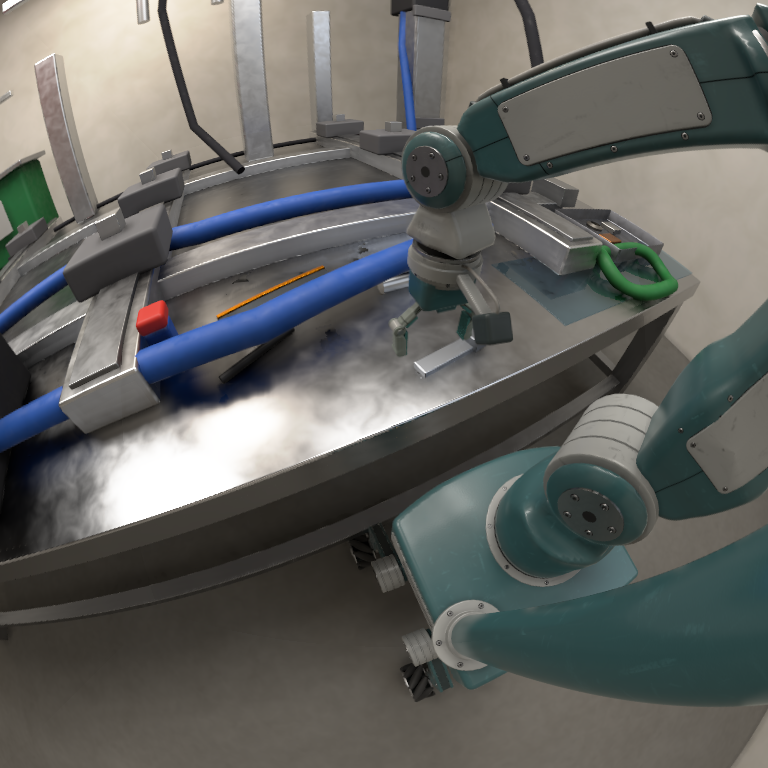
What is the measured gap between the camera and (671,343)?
1.928 m

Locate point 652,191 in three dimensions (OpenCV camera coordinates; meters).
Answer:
(1.968, -1.411, 1.598)

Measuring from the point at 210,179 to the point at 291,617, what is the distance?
1.971 meters

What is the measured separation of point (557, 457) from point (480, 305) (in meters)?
0.142

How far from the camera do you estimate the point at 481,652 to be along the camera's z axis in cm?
19.2

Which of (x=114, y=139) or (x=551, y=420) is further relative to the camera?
(x=114, y=139)

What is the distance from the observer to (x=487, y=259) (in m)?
0.780

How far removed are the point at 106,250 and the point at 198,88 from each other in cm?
305.9

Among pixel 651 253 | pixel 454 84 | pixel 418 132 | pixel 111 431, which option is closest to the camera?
pixel 418 132

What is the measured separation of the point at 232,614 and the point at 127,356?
3.355ft

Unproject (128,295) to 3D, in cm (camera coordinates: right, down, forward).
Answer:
(-51.8, -17.9, 52.4)

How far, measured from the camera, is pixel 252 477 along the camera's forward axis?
0.407 m

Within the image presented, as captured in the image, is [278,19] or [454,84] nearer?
[278,19]

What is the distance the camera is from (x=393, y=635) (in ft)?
3.009

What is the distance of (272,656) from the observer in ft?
2.760

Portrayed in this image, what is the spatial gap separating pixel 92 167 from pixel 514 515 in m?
4.024

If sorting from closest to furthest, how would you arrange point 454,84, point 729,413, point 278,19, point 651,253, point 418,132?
point 729,413, point 418,132, point 651,253, point 278,19, point 454,84

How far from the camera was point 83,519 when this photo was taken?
33.4cm

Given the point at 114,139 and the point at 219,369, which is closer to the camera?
the point at 219,369

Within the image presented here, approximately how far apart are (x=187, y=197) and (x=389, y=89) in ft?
9.622

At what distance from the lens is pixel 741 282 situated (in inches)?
48.00

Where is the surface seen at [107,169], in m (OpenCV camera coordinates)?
(-2.694, -2.090, 1.974)

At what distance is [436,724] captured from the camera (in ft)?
2.259
